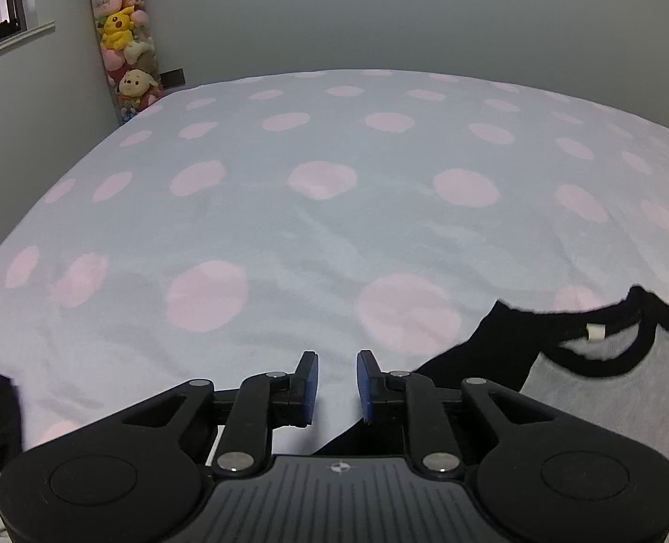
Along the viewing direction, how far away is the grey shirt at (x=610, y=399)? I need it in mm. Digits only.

150

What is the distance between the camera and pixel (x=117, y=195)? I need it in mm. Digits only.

357

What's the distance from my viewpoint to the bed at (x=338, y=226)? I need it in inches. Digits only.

10.8

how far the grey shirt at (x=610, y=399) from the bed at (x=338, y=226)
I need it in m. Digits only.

0.232

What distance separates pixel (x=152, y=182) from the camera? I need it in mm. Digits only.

365

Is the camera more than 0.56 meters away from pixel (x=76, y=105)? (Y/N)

Y

